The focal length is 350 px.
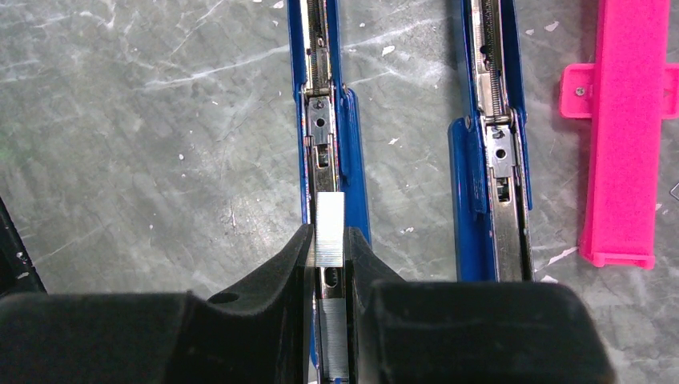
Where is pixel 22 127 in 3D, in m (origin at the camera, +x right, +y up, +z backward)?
(-0.201, 0.039, -0.214)

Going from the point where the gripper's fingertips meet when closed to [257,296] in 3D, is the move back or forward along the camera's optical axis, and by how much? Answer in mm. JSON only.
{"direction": "back", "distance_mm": 75}

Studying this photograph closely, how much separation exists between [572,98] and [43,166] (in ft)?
0.982

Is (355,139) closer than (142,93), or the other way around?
(355,139)

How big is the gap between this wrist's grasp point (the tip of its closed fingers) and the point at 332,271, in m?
0.019

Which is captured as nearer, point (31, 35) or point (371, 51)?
point (371, 51)

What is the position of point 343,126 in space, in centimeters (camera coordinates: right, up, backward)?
(-0.1, 3.0, -16.5)

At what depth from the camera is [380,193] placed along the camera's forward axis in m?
0.183

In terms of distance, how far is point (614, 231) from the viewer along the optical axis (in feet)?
0.507

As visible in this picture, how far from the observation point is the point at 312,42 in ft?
0.538

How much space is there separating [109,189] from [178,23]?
0.106m

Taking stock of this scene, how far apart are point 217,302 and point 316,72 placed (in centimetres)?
12.1

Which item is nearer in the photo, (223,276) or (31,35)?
(223,276)

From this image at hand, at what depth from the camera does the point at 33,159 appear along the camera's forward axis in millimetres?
213

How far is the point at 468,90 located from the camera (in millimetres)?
154

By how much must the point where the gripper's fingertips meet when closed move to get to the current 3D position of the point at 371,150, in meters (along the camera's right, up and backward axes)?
(0.020, 0.040, -0.035)

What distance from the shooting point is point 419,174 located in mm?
181

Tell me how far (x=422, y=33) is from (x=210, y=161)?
0.444 ft

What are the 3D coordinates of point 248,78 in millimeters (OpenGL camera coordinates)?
(-55, 63, -195)

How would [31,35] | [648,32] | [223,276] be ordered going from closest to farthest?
1. [648,32]
2. [223,276]
3. [31,35]

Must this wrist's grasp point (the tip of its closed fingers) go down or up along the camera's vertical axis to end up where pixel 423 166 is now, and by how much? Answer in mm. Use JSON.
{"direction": "up", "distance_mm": 31}

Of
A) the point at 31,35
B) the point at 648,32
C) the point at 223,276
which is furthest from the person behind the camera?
the point at 31,35

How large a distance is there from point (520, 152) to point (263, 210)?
130 millimetres

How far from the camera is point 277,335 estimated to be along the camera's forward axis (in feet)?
0.199

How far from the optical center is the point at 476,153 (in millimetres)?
153

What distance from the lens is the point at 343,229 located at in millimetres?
146

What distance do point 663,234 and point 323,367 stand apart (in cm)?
17.3
